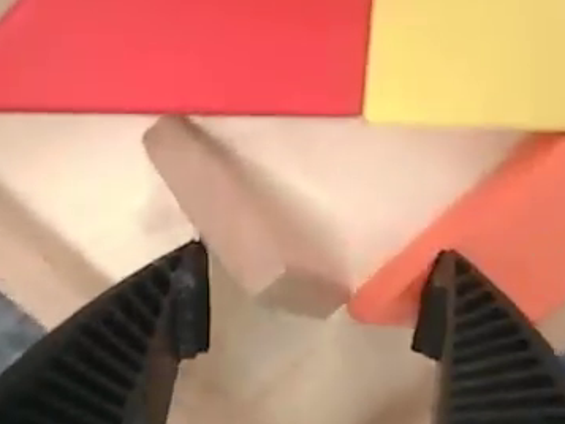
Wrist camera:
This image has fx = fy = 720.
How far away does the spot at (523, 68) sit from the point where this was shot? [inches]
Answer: 4.7 in.
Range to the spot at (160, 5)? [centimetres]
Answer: 10.7 cm.
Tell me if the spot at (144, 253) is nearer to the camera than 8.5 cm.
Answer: No.
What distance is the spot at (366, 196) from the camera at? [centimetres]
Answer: 13.0 cm.
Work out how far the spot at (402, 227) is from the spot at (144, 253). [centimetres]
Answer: 4.7 cm.
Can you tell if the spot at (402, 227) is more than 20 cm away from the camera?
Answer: No.
